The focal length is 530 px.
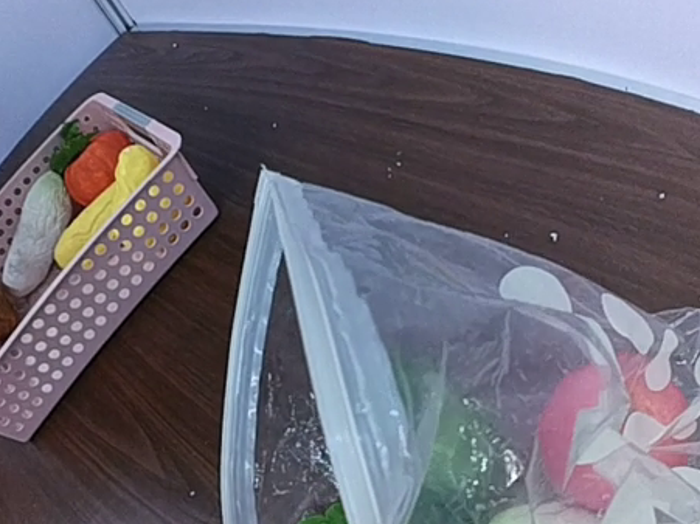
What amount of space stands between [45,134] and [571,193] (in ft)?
2.310

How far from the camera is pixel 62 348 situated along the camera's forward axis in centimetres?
36.9

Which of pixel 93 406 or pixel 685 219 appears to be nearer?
pixel 685 219

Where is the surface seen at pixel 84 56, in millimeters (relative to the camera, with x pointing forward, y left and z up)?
(784, 457, 357)

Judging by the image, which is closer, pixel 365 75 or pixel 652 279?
pixel 652 279

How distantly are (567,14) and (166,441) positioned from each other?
1.486 feet

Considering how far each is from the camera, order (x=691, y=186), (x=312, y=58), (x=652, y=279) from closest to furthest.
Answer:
1. (x=652, y=279)
2. (x=691, y=186)
3. (x=312, y=58)

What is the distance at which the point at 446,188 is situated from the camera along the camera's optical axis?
0.378m

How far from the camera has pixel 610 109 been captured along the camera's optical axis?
370mm

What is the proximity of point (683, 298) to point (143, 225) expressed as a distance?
0.373 meters

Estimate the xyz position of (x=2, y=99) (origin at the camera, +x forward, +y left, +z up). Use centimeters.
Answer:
(69.1, 55.6, 26.4)

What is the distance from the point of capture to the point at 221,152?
0.488 metres

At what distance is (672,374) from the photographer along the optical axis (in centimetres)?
24.7

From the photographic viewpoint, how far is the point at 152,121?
40.2 centimetres

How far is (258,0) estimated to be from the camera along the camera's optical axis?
0.590m

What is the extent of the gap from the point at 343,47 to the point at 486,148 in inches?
8.77

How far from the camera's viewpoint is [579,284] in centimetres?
30.2

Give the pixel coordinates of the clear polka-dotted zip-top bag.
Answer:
(489,340)
